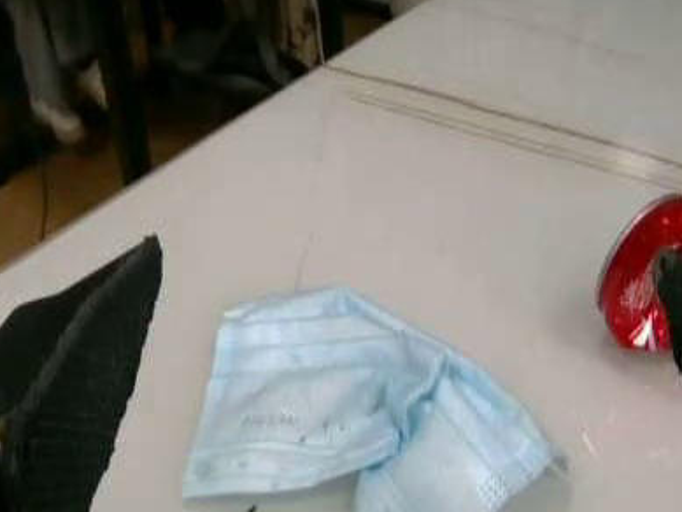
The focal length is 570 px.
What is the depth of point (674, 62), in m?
0.48
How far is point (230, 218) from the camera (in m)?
0.34
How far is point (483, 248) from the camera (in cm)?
31.8
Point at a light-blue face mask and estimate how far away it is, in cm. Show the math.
Pixel: (325, 390)
Edges: (212, 372), (512, 494)
Apparent size = √((512 − 212)² + (494 − 372)²) = 324 px
Physical size ≈ 13.5 cm
Distance = focal length × physical size ÷ apparent size = 570 × 13.5 ÷ 324 = 23.8 cm
